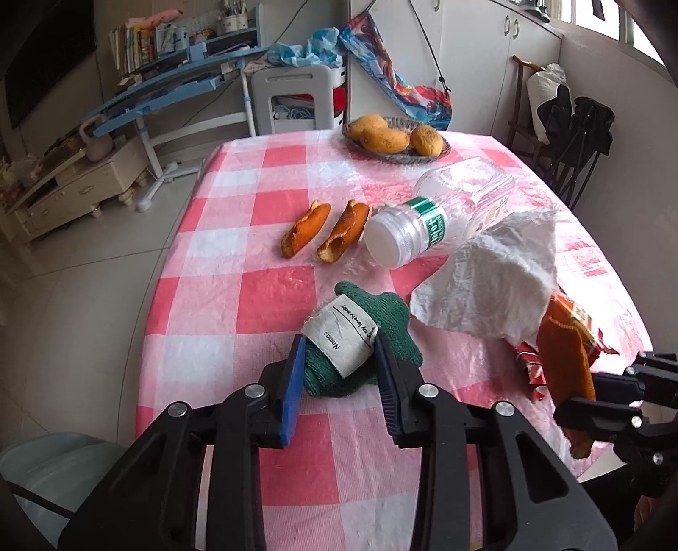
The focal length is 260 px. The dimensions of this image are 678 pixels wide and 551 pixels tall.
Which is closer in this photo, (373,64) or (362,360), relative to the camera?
(362,360)

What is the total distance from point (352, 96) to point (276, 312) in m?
1.103

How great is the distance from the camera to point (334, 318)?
0.124 metres

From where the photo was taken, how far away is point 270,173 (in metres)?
0.283

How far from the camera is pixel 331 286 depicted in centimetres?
18.5

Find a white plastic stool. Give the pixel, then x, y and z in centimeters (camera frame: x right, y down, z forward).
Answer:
(262, 95), at (-31.2, -75.5, 87.7)

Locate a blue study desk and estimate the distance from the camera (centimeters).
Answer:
(170,91), 57.8 centimeters

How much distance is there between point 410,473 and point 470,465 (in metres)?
0.037

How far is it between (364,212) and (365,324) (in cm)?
11.8

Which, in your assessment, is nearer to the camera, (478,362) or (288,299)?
(478,362)

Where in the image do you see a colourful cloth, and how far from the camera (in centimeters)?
[407, 96], 87.9 centimeters

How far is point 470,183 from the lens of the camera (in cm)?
17.9

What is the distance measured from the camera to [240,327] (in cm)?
16.2

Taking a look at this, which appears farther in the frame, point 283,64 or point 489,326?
point 283,64

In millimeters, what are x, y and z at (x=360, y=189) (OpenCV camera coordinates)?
(24, -90, 262)

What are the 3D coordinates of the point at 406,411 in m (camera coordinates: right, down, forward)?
(0.021, 0.042, 0.071)

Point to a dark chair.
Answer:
[568, 140]

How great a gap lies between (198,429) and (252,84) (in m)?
1.182

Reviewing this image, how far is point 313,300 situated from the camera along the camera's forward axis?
177mm

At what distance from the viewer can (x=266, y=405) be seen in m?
0.075

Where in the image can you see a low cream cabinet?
[81, 182]

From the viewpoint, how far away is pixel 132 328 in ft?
2.001

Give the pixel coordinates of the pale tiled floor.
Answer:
[85, 271]
